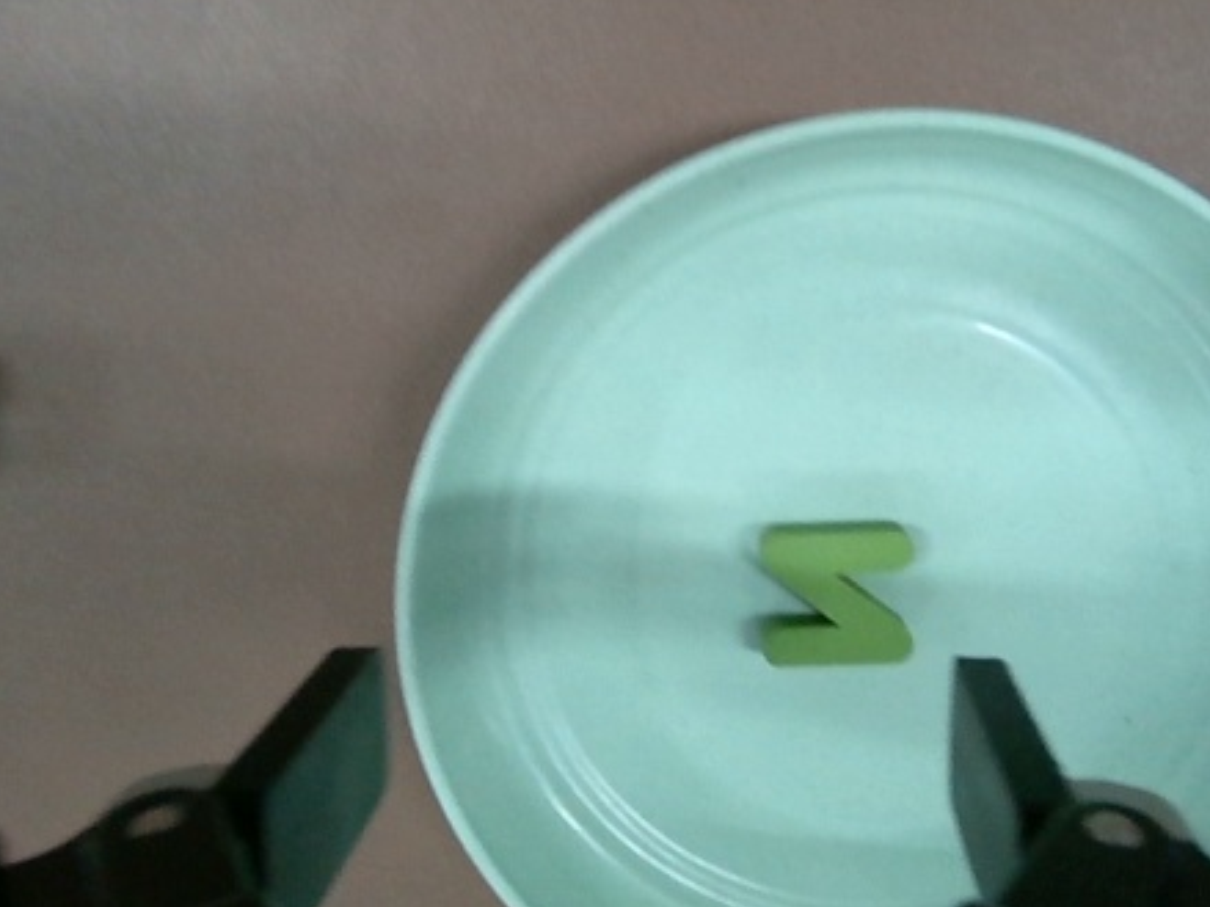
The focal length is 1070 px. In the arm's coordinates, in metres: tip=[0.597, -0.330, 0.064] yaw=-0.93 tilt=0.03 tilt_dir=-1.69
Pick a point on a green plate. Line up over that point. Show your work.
Green plate: at (949, 332)
Where the gripper would land: (682, 576)
Offset right in the picture ≈ 0.057 m
Offset up in the picture ≈ 0.051 m
Picture right, in the arm's axes = (cos(yaw), sin(yaw)) = (cos(-0.93), sin(-0.93)) = (0.598, -0.802)
Picture up, in the arm's axes = (-sin(yaw), cos(yaw)) = (0.802, 0.598)
Move = offset right × picture right + offset up × picture up = 0.057 × (0.598, -0.802) + 0.051 × (0.802, 0.598) = (0.075, -0.015) m
New position = tip + move = (0.597, -0.330) + (0.075, -0.015) = (0.672, -0.345) m
Distance to move = √(0.075² + (-0.015)²) = 0.076 m
Already lined up (within 0.02 m)? 0.076 ≥ 0.02, so no
